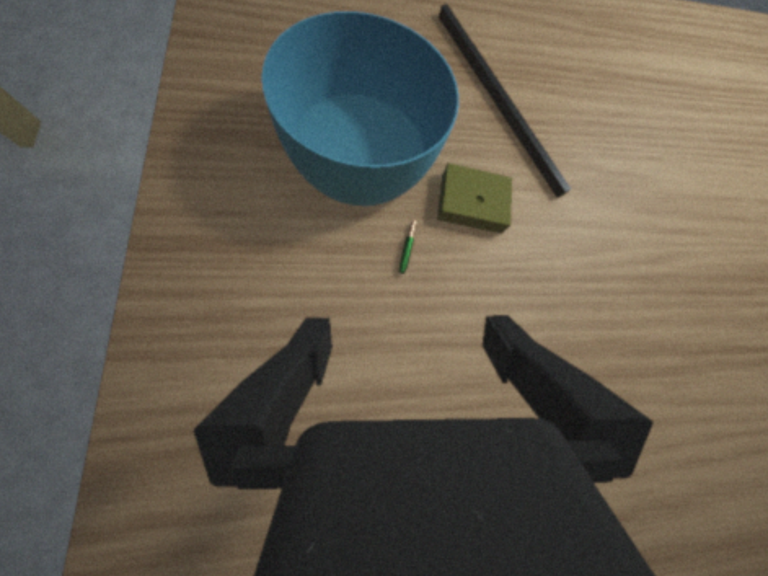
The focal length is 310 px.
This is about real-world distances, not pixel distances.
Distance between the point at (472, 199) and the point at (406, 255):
3.2 in
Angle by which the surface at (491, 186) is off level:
0 degrees
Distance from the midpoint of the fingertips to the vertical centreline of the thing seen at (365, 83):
7.6 in
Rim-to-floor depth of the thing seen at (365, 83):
2.6 in
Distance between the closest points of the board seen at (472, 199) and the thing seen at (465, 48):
1.9 in
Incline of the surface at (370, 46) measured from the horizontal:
86 degrees
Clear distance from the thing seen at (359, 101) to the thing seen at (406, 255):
1.0 in
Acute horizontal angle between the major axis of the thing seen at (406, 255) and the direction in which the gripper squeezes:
76 degrees
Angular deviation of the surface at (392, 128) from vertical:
90 degrees
